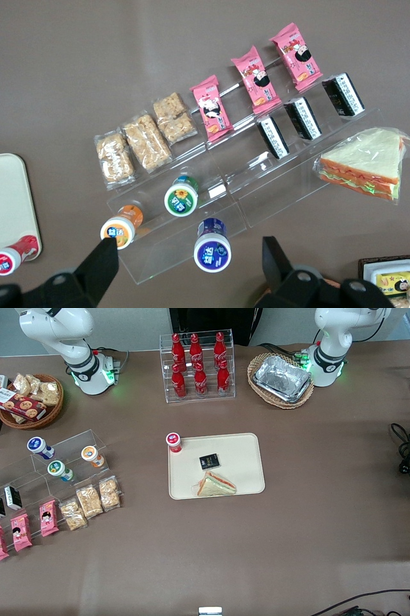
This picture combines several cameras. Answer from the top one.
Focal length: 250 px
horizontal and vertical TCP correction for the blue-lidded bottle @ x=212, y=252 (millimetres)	right: 15; down: 114
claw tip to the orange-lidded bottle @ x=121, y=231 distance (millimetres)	307
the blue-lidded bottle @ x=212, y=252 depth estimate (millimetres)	358
